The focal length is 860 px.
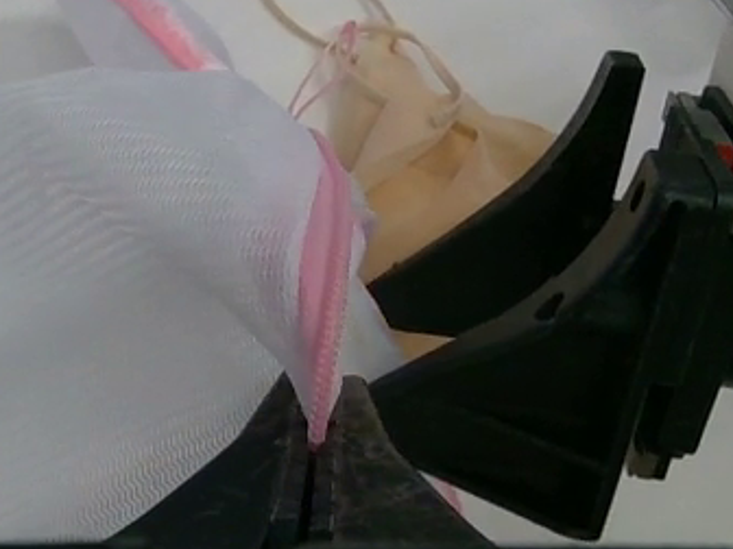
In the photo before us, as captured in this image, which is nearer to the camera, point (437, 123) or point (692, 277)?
point (692, 277)

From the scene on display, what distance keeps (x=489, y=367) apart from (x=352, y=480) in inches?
4.90

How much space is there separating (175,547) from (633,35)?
1.546 feet

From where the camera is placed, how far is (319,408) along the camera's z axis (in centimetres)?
12.0

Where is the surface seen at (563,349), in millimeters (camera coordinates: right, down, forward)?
(47, 18, 205)

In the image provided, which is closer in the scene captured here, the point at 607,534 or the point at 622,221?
the point at 622,221

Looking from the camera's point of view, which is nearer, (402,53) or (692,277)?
(692,277)

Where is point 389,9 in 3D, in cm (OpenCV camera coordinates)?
(1.1, -12.8, 41.6)

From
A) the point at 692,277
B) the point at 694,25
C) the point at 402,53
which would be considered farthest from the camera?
the point at 694,25

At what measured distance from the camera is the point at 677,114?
0.22 m

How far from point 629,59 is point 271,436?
0.635 ft

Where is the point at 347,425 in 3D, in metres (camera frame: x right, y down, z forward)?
(-0.002, 0.020, 0.112)

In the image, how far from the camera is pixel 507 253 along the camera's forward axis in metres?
0.28

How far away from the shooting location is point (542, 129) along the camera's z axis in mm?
407

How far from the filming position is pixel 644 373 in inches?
7.89

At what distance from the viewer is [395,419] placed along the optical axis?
0.23 meters

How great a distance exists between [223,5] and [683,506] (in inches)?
13.40

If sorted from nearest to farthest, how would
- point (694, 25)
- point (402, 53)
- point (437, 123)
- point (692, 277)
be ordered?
1. point (692, 277)
2. point (437, 123)
3. point (402, 53)
4. point (694, 25)

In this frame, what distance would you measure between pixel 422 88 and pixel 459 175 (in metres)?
0.05

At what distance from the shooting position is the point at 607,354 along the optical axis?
0.20 m

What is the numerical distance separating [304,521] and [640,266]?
12.8 cm

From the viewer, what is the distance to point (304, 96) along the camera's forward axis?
388 millimetres

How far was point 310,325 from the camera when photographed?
13.1 centimetres
